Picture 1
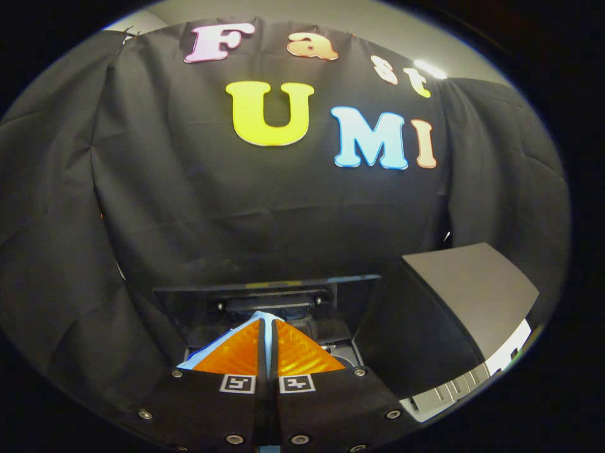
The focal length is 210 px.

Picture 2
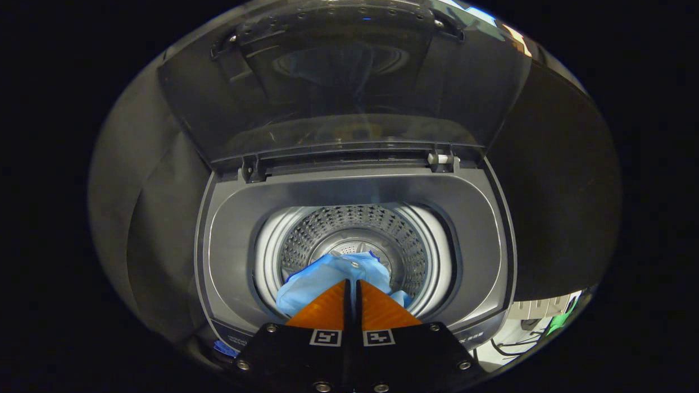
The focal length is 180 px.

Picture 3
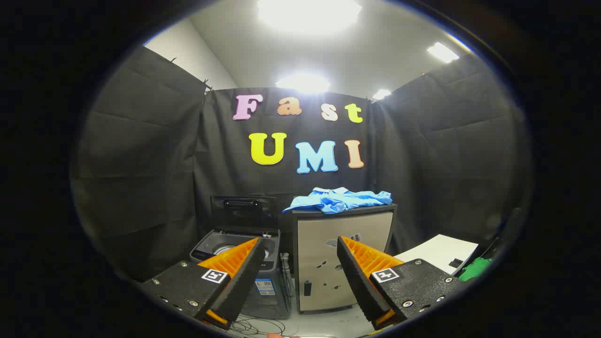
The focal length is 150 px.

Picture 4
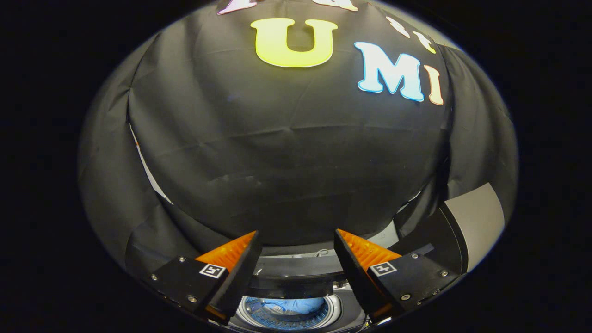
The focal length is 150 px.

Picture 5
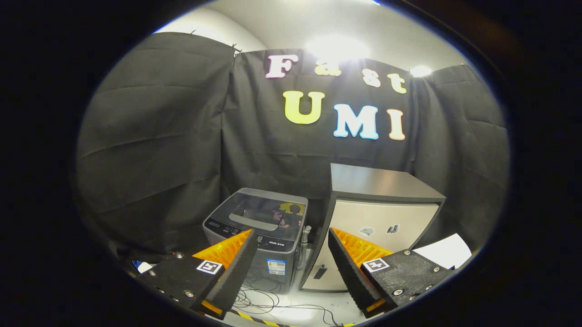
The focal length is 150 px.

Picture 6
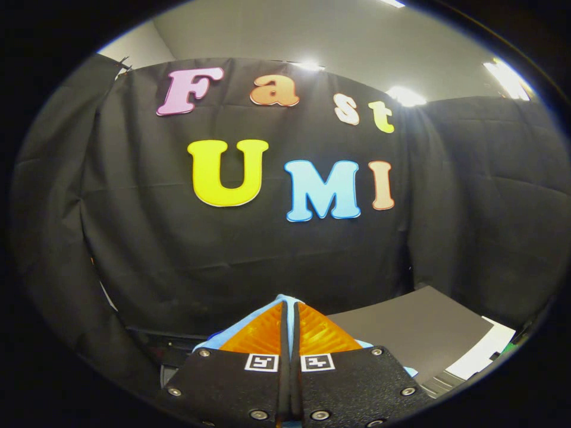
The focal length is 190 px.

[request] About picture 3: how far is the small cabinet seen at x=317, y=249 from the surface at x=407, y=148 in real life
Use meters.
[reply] 1.179 m
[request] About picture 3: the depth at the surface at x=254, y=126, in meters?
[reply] 1.230 m
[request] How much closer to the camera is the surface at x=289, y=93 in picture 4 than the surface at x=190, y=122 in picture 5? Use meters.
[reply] 0.249 m
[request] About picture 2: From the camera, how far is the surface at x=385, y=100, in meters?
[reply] 0.176 m
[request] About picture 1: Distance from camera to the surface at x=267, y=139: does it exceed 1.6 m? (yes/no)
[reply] no
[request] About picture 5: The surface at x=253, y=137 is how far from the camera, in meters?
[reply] 1.051 m
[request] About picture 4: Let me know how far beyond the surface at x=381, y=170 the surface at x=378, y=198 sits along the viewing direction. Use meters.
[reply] 0.113 m
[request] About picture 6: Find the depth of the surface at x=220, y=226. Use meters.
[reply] 0.749 m
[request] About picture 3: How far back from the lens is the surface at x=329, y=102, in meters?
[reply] 1.410 m
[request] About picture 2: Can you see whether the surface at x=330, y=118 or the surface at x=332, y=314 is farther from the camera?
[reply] the surface at x=330, y=118
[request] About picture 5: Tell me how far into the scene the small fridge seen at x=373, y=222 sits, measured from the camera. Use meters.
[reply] 0.342 m
